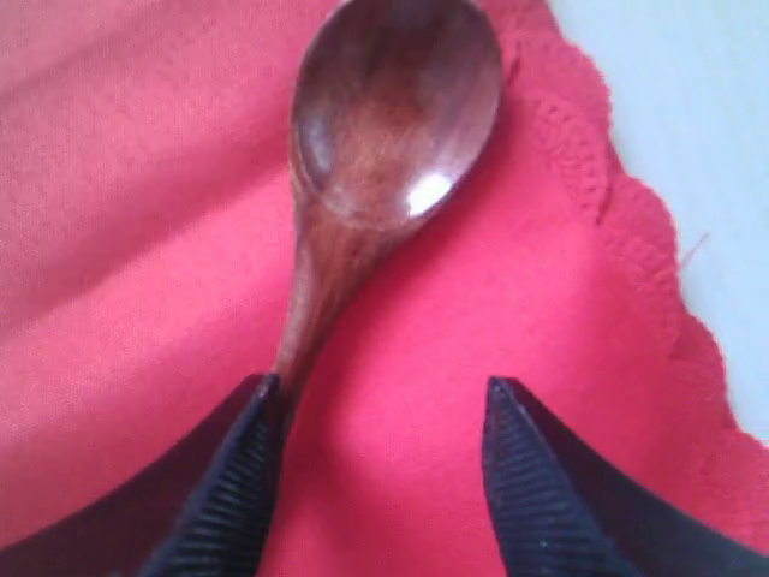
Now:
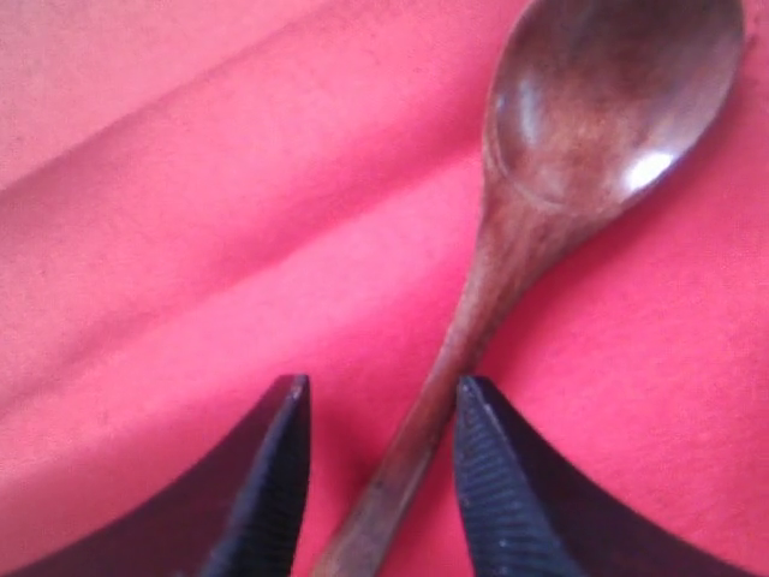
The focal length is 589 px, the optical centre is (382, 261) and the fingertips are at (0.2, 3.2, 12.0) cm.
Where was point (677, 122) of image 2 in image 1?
[461, 139]
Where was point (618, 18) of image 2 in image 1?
[398, 48]
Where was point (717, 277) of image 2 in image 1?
[509, 275]
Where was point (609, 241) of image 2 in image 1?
[415, 250]
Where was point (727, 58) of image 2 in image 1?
[493, 81]
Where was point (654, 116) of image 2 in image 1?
[442, 134]
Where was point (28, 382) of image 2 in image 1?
out of view
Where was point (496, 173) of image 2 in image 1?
[306, 195]
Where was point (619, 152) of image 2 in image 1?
[416, 168]
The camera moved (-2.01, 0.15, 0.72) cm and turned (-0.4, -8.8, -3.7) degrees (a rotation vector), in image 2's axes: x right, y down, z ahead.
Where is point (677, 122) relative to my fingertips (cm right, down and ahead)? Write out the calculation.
Same point in image 1: (461, 139)
Lens distortion: small
With the camera's turn undone = (461, 139) rotated by (0.4, 8.8, 3.7) degrees = (564, 139)
Disparity in x = 564 - 677 = -113 px
Pixels from centre = 564 - 382 = 182 px
Depth = (focal length * move right - pixels from centre * move ahead) / disparity = (589 * (-2.01) - 182 * 0.72) / (-113) = (-1183.89 - 131.04) / (-113) = -1314.93 / (-113) = 11.6 cm
Right of the camera = (x - centre x) * depth / focal length = (677 - 382) * 11.6 / 589 = 5.8 cm
Down from the camera = (y - centre y) * depth / focal length = (122 - 261) * 11.6 / 589 = -2.7 cm
Offset = (right, down, depth) - fingertips = (5.8, -2.7, 11.6) - (0.2, 3.2, 12.0) = (5.6, -5.9, -0.4) cm
Between the fingers? no
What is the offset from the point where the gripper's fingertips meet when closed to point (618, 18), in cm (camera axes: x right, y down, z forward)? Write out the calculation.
Same point in image 1: (398, 48)
Lens distortion: small
With the camera's turn undone = (398, 48) rotated by (0.4, 8.8, 3.7) degrees = (504, 44)
Disparity in x = 504 - 618 = -114 px
Pixels from centre = 504 - 382 = 122 px
Depth = (focal length * move right - pixels from centre * move ahead) / disparity = (589 * (-2.01) - 122 * 0.72) / (-114) = (-1183.89 - 87.84) / (-114) = -1271.73 / (-114) = 11.2 cm
Right of the camera = (x - centre x) * depth / focal length = (618 - 382) * 11.2 / 589 = 4.5 cm
Down from the camera = (y - centre y) * depth / focal length = (18 - 261) * 11.2 / 589 = -4.6 cm
Offset = (right, down, depth) - fingertips = (4.5, -4.6, 11.2) - (0.2, 3.2, 12.0) = (4.3, -7.8, -0.8) cm
Between the fingers? no
